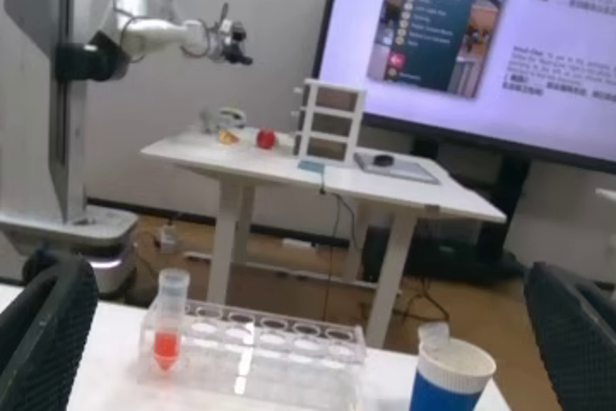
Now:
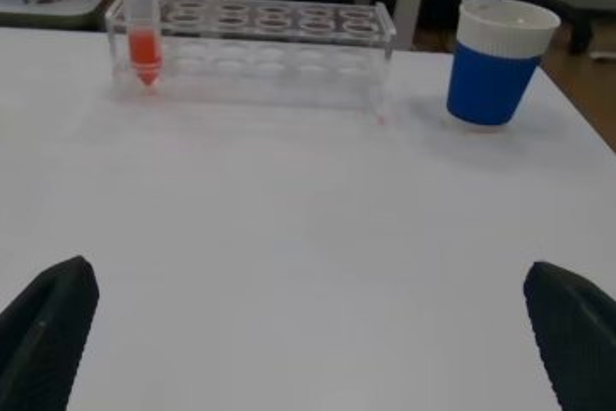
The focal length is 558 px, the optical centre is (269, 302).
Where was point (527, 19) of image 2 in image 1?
[471, 363]
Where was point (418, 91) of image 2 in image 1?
[386, 393]
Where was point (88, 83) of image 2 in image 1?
[114, 359]
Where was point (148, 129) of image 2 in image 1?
out of view
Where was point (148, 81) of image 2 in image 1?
[165, 368]
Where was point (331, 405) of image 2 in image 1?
out of view
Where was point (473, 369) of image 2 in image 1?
out of view
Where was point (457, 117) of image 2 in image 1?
out of view
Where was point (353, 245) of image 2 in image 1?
out of view
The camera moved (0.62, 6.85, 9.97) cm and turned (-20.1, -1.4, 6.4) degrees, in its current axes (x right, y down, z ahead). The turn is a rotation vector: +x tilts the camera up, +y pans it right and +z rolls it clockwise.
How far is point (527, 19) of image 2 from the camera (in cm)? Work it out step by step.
Same point in image 1: (471, 363)
Lens distortion: small
Without the rotation = (471, 363) rotated by (20.1, 1.4, -6.4) degrees = (488, 139)
Parallax in y = 139 − 19 = 120 px
Pixels from centre = 139 − 302 = -163 px
Depth = (focal length × move down − pixels from centre × move ahead) / parallax = (558 × 6.85 − (-163) × 9.97) / 120 = (3822.3 − (-1625.11)) / 120 = 5447.41 / 120 = 45.4 cm
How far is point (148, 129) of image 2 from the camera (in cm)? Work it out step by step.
Same point in image 1: out of view, so can't triangulate
Depth ≈ 46.6 cm
